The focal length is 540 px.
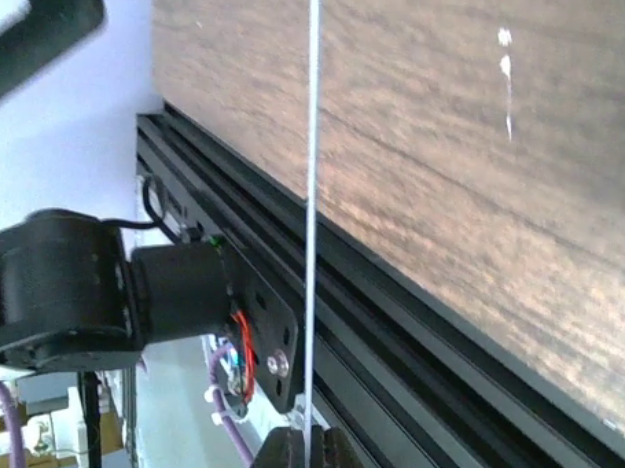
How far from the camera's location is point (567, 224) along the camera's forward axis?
152 mm

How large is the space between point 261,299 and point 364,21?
0.162 meters

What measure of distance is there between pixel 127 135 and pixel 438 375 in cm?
49.3

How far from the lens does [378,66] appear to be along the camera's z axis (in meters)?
0.221

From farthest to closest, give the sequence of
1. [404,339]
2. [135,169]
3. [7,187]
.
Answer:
[135,169]
[7,187]
[404,339]

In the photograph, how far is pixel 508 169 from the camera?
0.169 m

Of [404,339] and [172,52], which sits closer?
[404,339]

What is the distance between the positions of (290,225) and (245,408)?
5.25 inches

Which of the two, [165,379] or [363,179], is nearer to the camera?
[363,179]

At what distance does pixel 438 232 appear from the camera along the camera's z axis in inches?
7.76

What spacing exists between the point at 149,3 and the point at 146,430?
1.725ft

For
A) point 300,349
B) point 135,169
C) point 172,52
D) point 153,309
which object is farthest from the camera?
point 135,169

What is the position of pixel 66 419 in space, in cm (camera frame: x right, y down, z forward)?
(-57.5, 43.3, 120.7)

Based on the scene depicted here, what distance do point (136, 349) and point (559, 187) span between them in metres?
0.237

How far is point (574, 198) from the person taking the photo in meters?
0.150

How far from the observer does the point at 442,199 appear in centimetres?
19.5

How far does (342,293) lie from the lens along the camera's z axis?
10.46 inches

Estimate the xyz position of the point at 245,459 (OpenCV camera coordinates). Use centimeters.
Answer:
(-4.6, 15.4, 35.5)

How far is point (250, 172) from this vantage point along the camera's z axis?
374 mm

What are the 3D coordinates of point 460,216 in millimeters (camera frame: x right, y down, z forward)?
(51, -6, 187)

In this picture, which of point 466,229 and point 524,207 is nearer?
point 524,207

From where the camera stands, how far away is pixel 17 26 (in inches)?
4.28

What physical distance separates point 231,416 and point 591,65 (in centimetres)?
32.9
